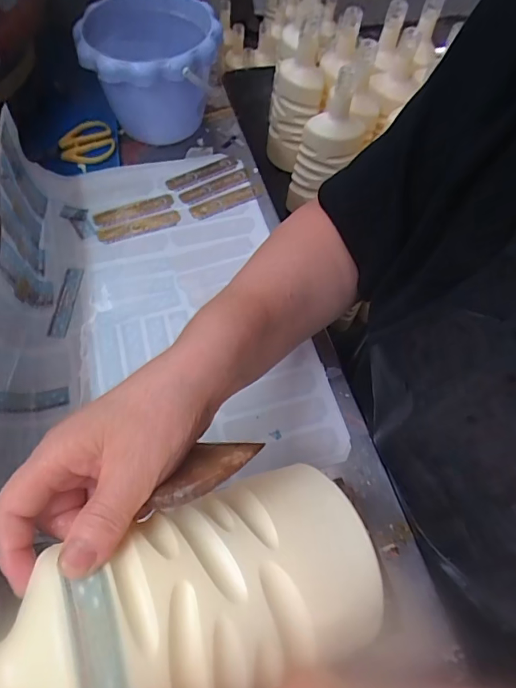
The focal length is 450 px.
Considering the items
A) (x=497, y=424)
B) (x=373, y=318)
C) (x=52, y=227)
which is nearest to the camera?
(x=497, y=424)

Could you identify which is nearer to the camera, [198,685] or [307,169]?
[198,685]

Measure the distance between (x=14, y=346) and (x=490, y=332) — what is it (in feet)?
1.25

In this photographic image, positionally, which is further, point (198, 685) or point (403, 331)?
point (403, 331)

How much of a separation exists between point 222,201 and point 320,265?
0.834 feet

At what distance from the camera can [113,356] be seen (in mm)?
438

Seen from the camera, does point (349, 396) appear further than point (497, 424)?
Yes

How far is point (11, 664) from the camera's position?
0.19 m

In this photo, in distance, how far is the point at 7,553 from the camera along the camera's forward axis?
8.58 inches

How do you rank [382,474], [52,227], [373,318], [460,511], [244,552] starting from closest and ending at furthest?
[244,552] < [460,511] < [373,318] < [382,474] < [52,227]

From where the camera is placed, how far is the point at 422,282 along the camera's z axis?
0.29m

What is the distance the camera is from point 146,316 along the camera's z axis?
0.46 m

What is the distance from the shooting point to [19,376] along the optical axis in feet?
1.34

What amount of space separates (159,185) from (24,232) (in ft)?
0.57

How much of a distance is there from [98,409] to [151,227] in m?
0.33

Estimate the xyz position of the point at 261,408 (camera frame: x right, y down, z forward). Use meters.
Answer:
(0.003, 0.060, 0.415)

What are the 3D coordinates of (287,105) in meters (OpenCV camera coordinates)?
(0.054, -0.441, 0.860)

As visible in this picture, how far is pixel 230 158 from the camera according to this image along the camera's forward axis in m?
0.58

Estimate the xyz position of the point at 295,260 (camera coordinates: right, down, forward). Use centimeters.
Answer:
(2.7, -6.0, 33.2)

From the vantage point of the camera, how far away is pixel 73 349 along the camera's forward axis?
0.43 meters

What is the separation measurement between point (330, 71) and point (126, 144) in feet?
1.50

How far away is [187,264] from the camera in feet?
1.61

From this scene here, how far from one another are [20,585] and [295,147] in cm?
89.1
